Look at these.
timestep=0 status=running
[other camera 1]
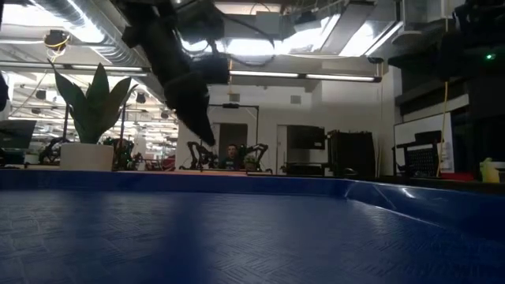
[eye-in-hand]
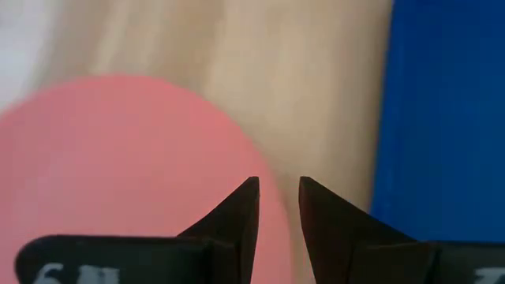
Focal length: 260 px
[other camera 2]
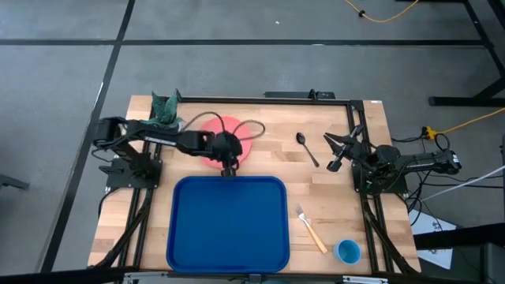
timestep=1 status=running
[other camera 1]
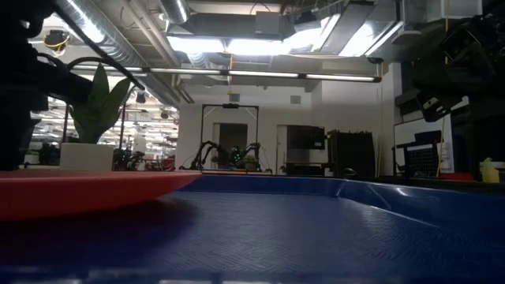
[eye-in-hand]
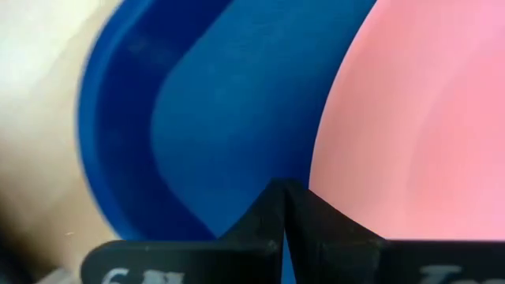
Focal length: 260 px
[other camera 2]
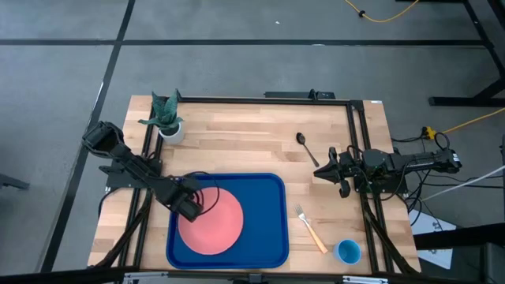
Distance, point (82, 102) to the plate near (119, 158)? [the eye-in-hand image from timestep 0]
5.4 cm
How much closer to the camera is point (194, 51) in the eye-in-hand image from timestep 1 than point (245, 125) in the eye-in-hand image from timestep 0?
6.9 cm
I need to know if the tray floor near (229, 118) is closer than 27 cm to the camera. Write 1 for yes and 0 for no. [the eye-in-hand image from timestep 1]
1
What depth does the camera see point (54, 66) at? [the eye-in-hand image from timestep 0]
20.6 cm
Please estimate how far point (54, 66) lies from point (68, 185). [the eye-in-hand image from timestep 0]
9.9 cm
